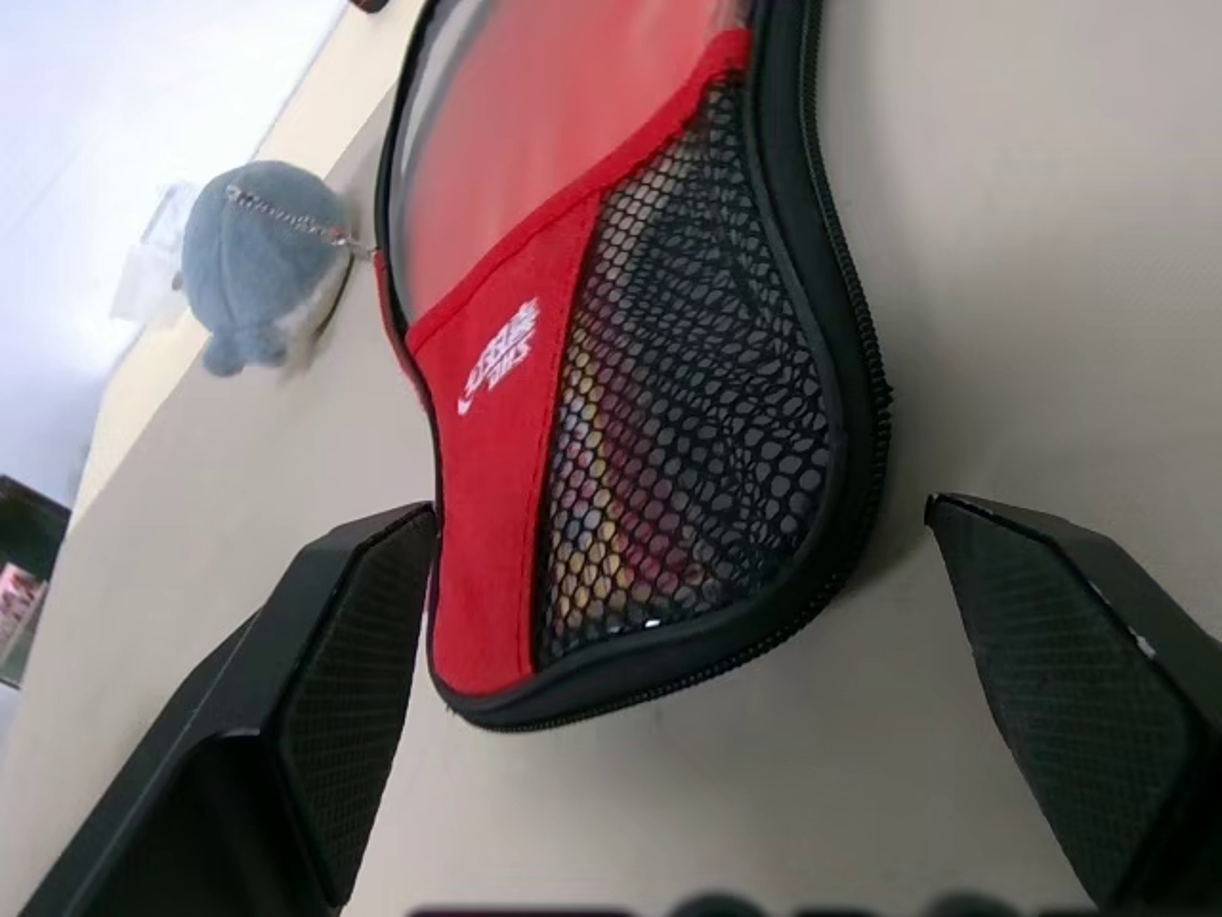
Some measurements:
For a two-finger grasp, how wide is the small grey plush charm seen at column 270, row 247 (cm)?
roughly 7.7 cm
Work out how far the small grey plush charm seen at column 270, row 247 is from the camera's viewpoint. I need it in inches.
roughly 13.3 in
